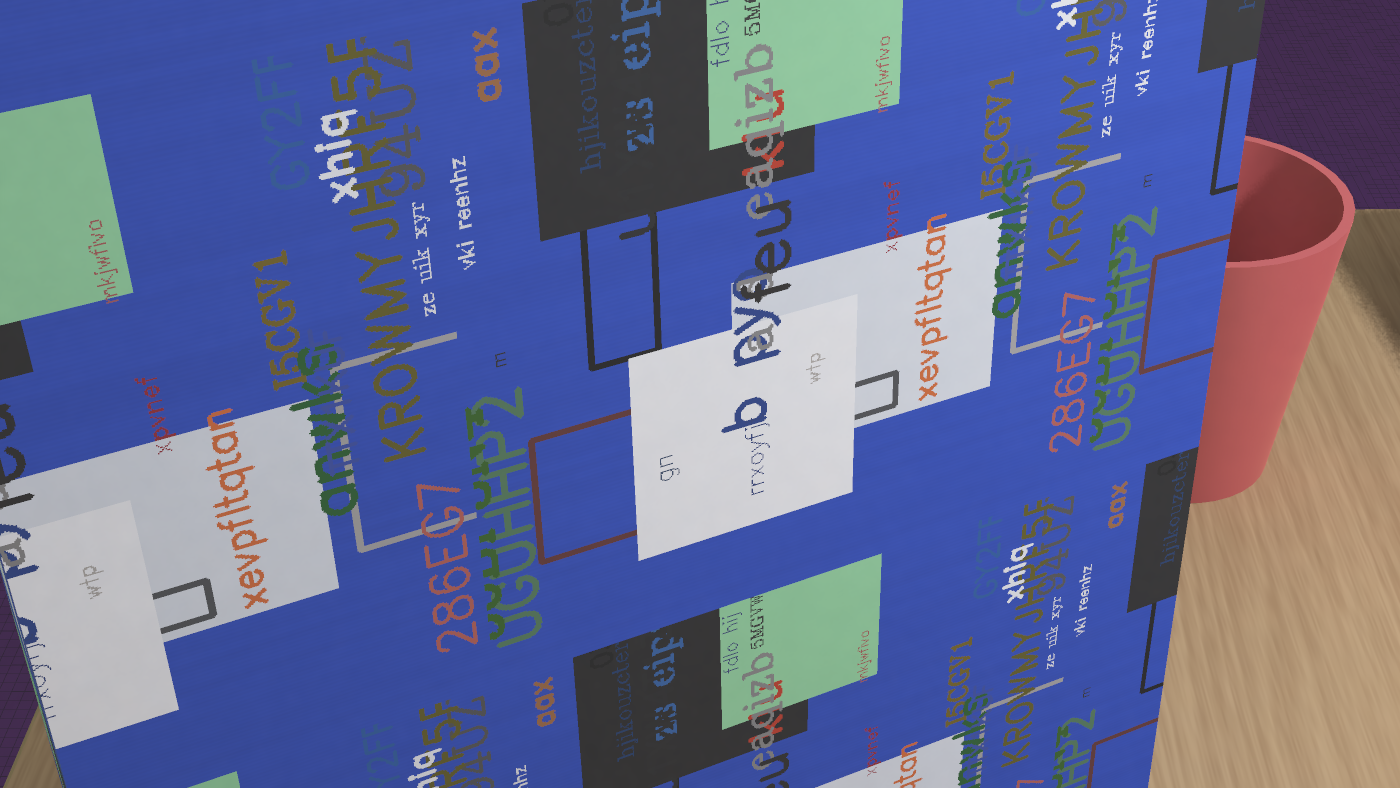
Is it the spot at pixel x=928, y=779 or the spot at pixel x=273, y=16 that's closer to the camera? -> spot at pixel x=273, y=16
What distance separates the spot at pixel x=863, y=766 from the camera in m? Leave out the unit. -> 0.342
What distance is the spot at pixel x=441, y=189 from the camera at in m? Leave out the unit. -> 0.246
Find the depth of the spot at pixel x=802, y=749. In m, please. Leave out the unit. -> 0.332
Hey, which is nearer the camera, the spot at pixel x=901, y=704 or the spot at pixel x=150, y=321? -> spot at pixel x=150, y=321
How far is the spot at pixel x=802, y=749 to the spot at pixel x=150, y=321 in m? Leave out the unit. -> 0.143
